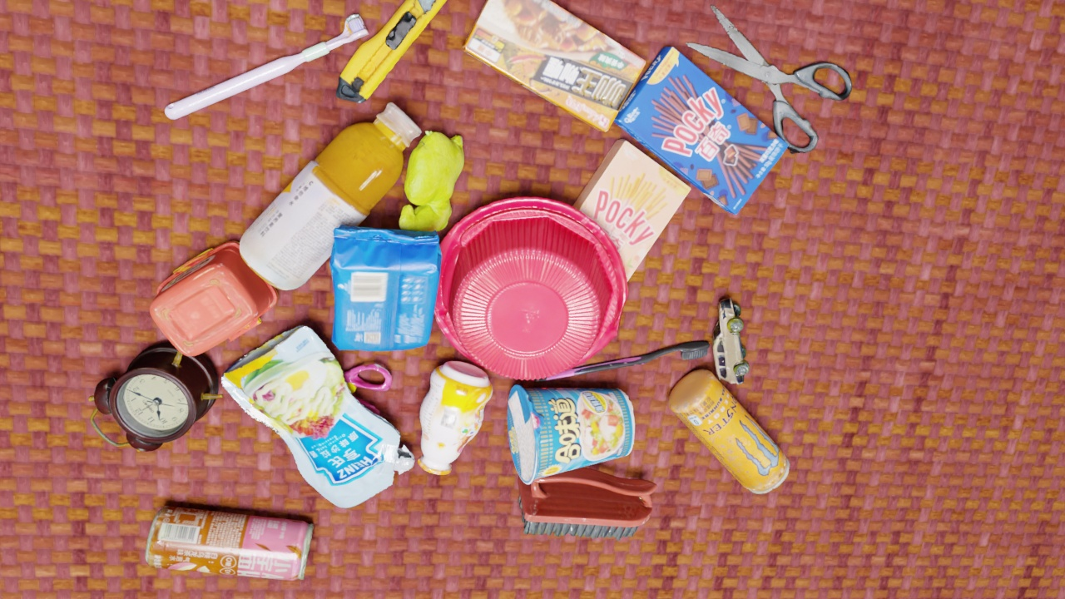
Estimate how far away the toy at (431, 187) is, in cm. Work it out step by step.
Edge pixels: (440, 132), (422, 231)
Physical size across the view ≈ 9.1 cm
Size in the image = √((440 − 422)² + (231 − 132)²) = 101 px
Focal length ≈ 760 px
Depth = focal length × physical size / size in the image = 760 × 9.1 / 101 = 68.5 cm
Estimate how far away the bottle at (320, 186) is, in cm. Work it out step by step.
Edge pixels: (406, 114), (257, 275)
Physical size across the view ≈ 19.4 cm
Size in the image = √((406 − 257)² + (275 − 114)²) = 219 px
Depth = focal length × physical size / size in the image = 760 × 19.4 / 219 = 67.3 cm
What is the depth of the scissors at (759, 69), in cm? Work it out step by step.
Edge pixels: (711, 6), (847, 97)
Physical size across the view ≈ 16.0 cm
Size in the image = √((847 − 711)² + (97 − 6)²) = 164 px
Depth = focal length × physical size / size in the image = 760 × 16.0 / 164 = 74.1 cm
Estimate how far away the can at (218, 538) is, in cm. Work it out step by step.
Edge pixels: (147, 535), (309, 550)
Physical size across the view ≈ 16.0 cm
Size in the image = √((309 − 147)² + (550 − 535)²) = 163 px
Depth = focal length × physical size / size in the image = 760 × 16.0 / 163 = 74.6 cm
